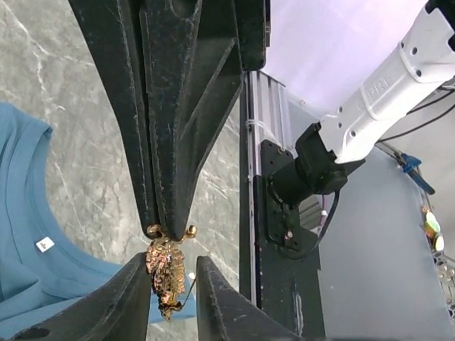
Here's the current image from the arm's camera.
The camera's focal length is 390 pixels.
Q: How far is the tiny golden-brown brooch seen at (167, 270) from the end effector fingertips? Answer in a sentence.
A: It's 13 mm.
